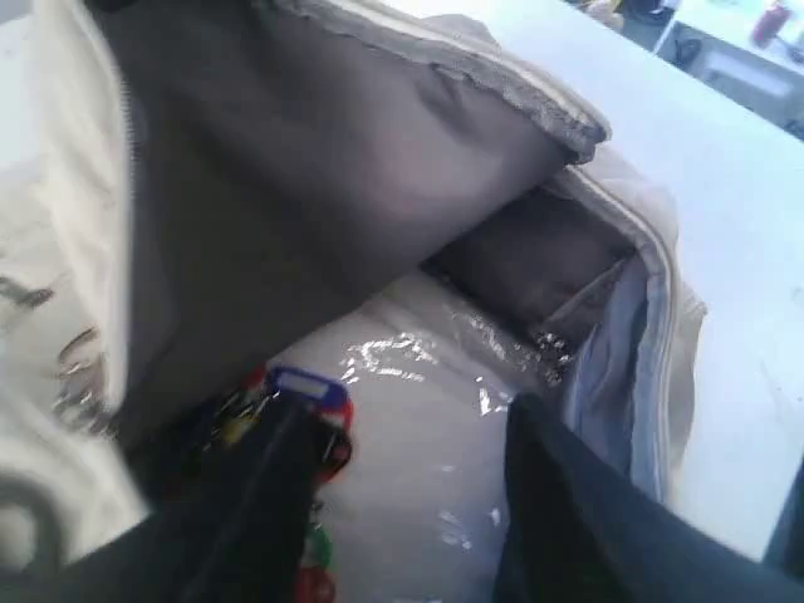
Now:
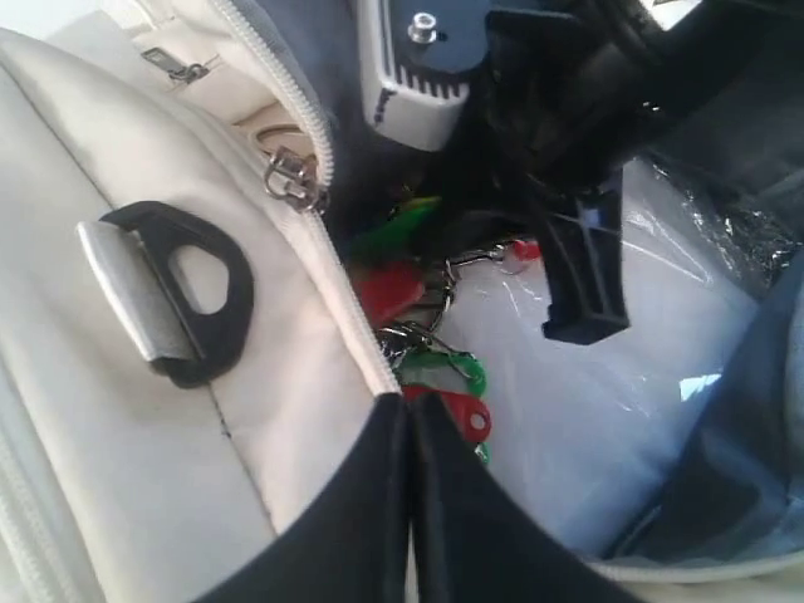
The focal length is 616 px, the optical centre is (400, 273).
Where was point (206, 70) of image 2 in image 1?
[51, 292]
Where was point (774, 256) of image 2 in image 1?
[563, 373]
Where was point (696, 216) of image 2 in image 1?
[500, 347]
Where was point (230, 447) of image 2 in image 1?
out of view
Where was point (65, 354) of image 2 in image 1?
out of view
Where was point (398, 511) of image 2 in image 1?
on the gripper
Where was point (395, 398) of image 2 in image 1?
on the gripper
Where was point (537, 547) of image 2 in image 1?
on the gripper
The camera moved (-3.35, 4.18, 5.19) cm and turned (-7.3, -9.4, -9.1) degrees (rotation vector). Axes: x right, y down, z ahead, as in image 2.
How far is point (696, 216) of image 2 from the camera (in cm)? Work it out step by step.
In image 1: (500, 347)
Lens distortion: small
Without the rotation = (500, 347) rotated by (7.3, 9.4, 9.1) degrees = (599, 293)
Parallax in x = 599 - 696 = -97 px
Pixels from centre = 599 - 400 = 199 px
Depth = (focal length * move right - pixels from centre * move ahead) / parallax = (616 * (-3.35) - 199 * 5.19) / (-97) = (-2063.6 - 1032.81) / (-97) = -3096.41 / (-97) = 31.9 cm
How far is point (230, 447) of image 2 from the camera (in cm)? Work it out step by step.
In image 1: out of view, so can't triangulate
Depth ≈ 15.4 cm
